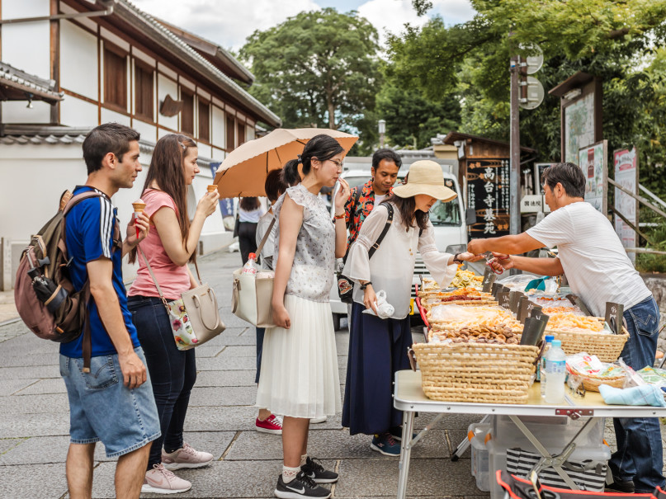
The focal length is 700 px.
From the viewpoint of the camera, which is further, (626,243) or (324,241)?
(626,243)

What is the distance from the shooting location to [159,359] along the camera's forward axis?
3.59 m

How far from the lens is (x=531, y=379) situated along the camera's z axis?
2.88 m

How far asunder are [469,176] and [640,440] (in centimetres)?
1527

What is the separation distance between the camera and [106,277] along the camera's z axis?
2.68 m

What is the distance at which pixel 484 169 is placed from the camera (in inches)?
722

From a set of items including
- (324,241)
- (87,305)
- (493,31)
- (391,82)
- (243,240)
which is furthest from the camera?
(391,82)

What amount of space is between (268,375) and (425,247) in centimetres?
137

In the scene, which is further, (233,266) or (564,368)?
(233,266)

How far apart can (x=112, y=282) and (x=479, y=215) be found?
51.6 ft

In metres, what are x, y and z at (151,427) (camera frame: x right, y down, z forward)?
(-0.73, 0.72, 2.86)

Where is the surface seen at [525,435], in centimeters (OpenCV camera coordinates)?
(90, 87, 324)

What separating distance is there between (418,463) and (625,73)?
14.9 m

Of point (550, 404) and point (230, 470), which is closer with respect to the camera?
point (550, 404)

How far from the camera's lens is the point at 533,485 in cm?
239

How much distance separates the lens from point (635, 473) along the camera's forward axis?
3.56 metres

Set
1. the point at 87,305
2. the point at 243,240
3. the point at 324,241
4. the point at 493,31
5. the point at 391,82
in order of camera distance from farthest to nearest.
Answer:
the point at 391,82
the point at 493,31
the point at 243,240
the point at 324,241
the point at 87,305

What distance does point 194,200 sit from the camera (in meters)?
22.2

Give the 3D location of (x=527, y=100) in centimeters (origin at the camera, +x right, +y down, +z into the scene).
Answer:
(328, -252, 1173)

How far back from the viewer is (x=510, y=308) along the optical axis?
13.0ft

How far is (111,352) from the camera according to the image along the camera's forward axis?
9.08 ft

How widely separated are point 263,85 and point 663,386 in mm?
42702

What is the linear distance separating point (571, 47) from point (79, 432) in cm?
959
